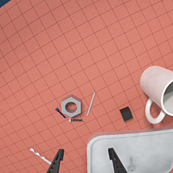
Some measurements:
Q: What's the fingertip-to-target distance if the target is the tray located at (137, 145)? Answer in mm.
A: 259 millimetres
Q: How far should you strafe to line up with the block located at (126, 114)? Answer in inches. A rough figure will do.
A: right 3 inches
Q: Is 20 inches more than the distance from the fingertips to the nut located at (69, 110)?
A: yes
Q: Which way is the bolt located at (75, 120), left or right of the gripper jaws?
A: left
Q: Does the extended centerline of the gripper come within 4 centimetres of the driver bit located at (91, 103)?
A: yes
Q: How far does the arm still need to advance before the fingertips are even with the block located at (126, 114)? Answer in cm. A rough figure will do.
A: 16 centimetres
